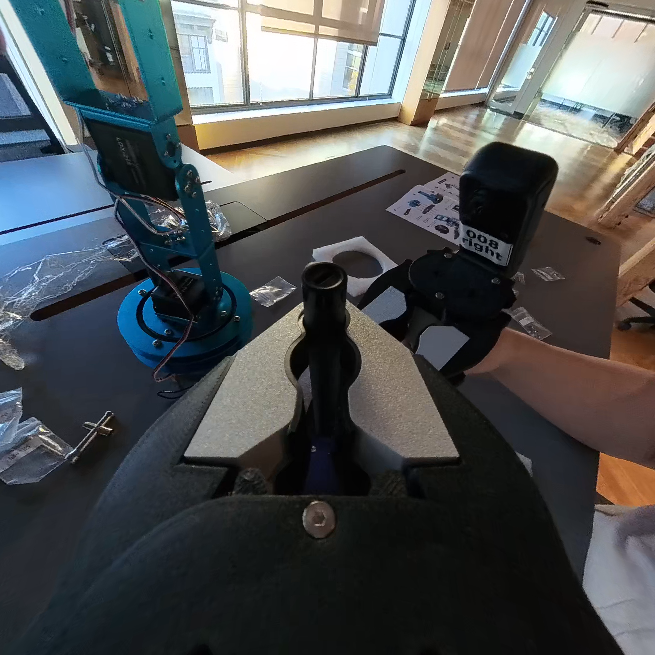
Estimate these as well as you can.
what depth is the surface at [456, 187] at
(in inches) Looks like 31.5 inches.
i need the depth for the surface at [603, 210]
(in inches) Depth: 149.0 inches.
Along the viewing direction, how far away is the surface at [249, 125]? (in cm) The depth is 339.8 centimeters.
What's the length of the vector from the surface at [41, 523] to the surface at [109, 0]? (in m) Close to 3.039 meters.
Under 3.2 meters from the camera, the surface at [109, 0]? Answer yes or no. yes
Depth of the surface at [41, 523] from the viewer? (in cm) Roughly 21.0 centimeters.
